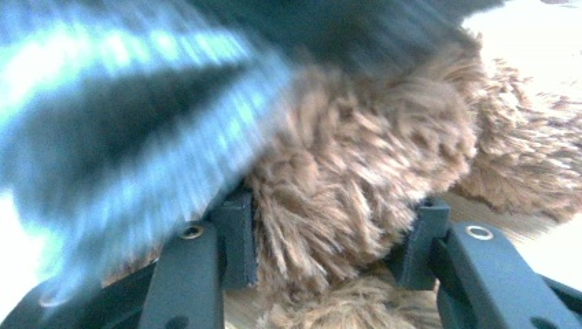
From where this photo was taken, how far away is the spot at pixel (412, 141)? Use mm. About 72 mm from the camera.
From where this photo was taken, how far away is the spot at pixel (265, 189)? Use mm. About 77 mm from the camera.
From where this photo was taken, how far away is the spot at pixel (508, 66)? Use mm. About 89 mm from the camera.
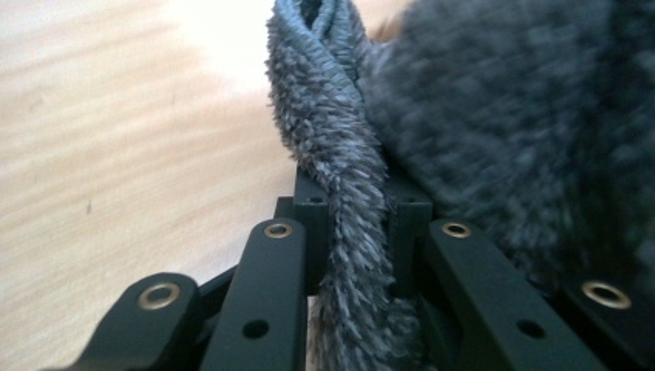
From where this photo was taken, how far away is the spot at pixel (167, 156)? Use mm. About 185 mm from the camera.
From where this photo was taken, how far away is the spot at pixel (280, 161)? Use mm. About 184 mm from the camera.
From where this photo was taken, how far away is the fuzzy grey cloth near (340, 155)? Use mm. About 92 mm from the camera.
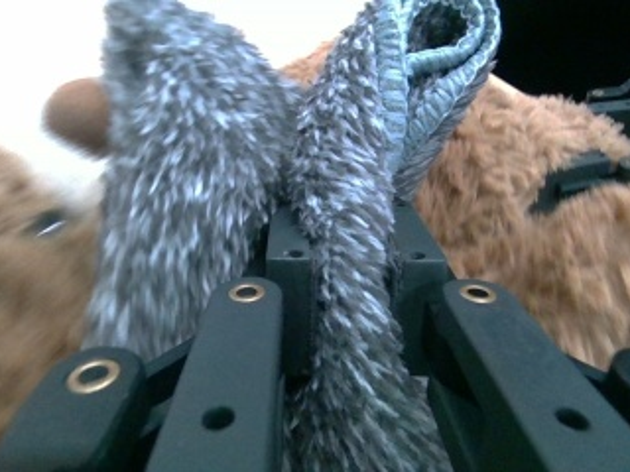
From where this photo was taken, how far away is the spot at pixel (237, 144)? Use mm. About 101 mm from the camera.
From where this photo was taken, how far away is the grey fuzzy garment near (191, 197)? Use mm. About 94 mm from the camera.
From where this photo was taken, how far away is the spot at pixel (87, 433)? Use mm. About 50 mm from the camera.
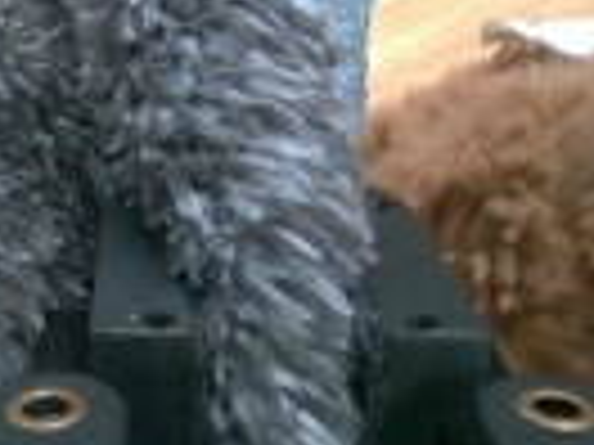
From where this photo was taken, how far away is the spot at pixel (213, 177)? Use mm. About 95 mm from the camera.
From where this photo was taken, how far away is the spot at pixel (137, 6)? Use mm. About 109 mm from the camera.
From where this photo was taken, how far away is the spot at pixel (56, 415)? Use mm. About 78 mm from the camera.
